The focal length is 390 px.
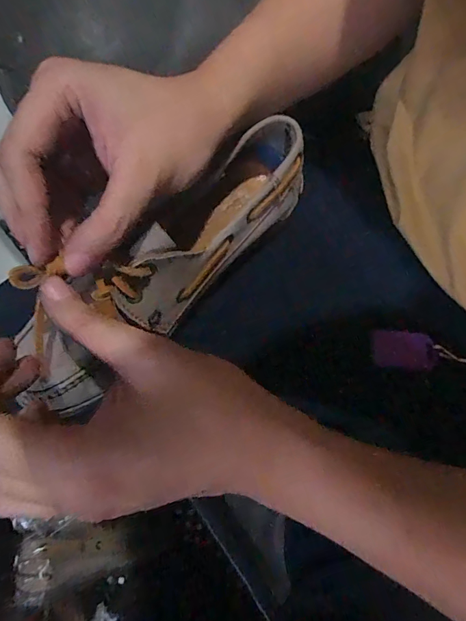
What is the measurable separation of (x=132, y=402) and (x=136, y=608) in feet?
1.296

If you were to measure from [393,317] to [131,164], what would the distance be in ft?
0.697

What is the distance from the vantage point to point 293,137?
269 mm

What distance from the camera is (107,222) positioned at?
19.6cm

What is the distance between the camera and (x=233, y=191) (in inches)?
12.34

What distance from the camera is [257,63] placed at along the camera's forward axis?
0.248 meters

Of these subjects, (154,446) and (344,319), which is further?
(344,319)

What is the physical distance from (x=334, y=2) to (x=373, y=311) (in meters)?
0.208

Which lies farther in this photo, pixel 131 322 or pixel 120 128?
pixel 131 322

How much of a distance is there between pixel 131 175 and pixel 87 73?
5.6cm

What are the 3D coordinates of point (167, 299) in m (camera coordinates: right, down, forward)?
(-0.042, -0.007, 0.251)

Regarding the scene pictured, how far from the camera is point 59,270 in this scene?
0.655 feet

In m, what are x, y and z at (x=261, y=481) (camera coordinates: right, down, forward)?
(0.013, 0.082, 0.186)

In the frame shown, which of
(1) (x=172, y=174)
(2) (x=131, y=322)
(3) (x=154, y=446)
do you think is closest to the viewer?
(3) (x=154, y=446)

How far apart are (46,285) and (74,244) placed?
0.025m

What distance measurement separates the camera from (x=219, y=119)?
229 mm

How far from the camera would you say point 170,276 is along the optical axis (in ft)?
0.806

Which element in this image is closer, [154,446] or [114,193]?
[154,446]

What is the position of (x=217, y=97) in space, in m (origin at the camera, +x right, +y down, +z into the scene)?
(-0.009, -0.122, 0.233)

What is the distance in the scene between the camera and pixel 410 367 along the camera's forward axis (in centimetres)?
28.1

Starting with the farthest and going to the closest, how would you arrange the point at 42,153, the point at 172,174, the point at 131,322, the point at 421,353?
the point at 421,353 → the point at 131,322 → the point at 172,174 → the point at 42,153

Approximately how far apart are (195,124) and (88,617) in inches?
19.99

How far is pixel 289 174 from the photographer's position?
10.51 inches
